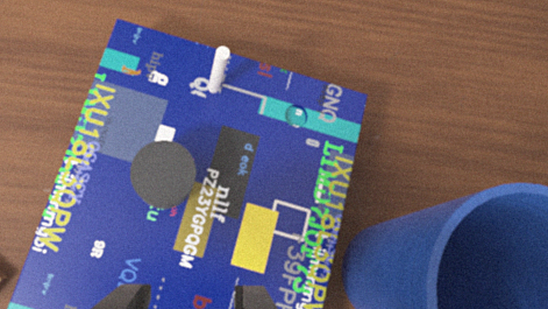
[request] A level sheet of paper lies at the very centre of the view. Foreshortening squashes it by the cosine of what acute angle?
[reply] 14 deg
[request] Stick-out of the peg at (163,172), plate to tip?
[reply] 2.8 centimetres
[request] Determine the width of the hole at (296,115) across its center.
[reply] 1.1 centimetres
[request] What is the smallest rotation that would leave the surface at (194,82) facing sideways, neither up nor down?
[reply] 90 deg
